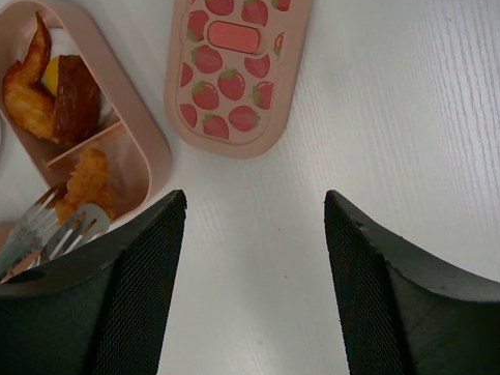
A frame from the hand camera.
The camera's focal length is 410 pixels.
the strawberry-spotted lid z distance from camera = 29.9 centimeters
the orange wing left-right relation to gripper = Left
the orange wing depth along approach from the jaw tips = 17.1 centimeters
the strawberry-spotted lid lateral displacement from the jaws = Left 1.1 centimeters
